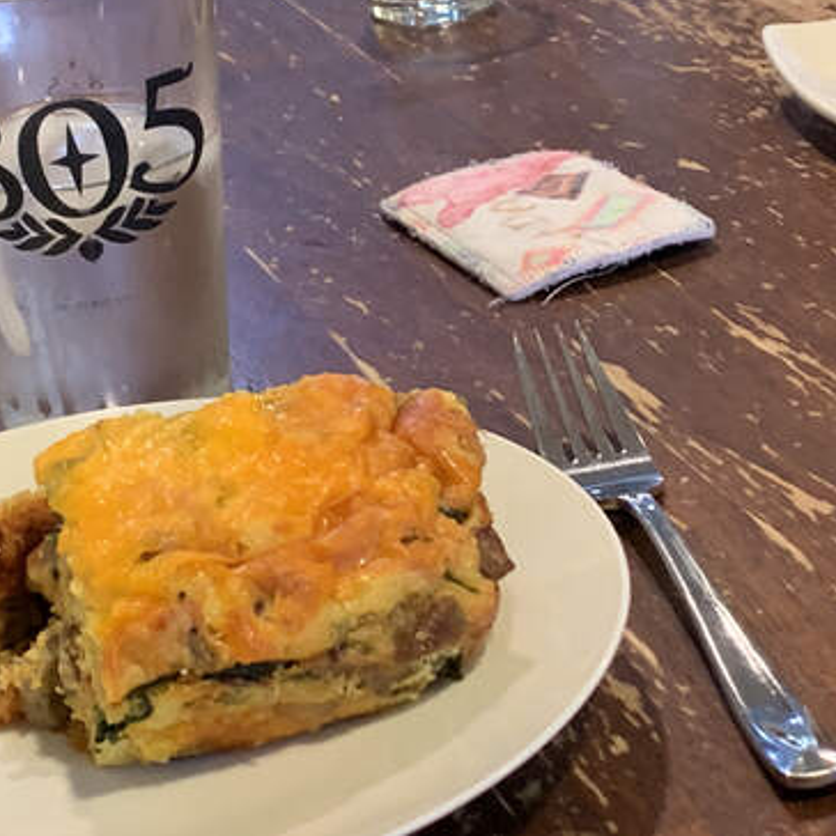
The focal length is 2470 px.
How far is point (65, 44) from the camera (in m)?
0.65
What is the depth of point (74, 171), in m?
0.65
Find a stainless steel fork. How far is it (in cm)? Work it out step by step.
Location: (708, 614)
Endpoints: (529, 338), (818, 784)
Size in pixels = √((818 - 529)² + (784 - 338)²) = 531 px
True size ≈ 13.2 cm
Depth = focal length × true size / size in pixels = 2470 × 13.2 / 531 = 61.4 cm
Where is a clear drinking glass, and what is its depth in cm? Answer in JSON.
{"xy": [72, 138], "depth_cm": 65.0}
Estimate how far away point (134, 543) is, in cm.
55.4
